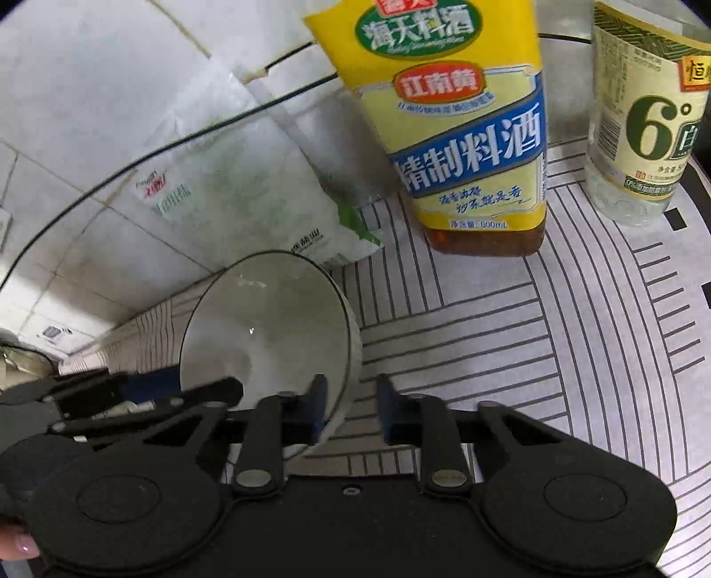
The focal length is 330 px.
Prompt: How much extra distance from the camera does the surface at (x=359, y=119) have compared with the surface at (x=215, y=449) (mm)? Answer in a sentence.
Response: The surface at (x=359, y=119) is more remote from the camera than the surface at (x=215, y=449) by 100 mm.

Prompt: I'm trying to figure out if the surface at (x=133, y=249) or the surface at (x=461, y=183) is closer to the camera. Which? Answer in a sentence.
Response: From the camera's viewpoint, the closer of the surface at (x=133, y=249) and the surface at (x=461, y=183) is the surface at (x=461, y=183).

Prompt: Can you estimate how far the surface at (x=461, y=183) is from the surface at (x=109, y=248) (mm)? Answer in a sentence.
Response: The distance from the surface at (x=109, y=248) to the surface at (x=461, y=183) is 295 mm.

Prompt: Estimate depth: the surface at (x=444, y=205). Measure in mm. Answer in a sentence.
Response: From where the picture was taken, the surface at (x=444, y=205) is about 151 mm away.

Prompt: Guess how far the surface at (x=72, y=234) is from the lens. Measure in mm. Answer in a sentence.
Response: In camera coordinates, the surface at (x=72, y=234) has a depth of 213 mm.

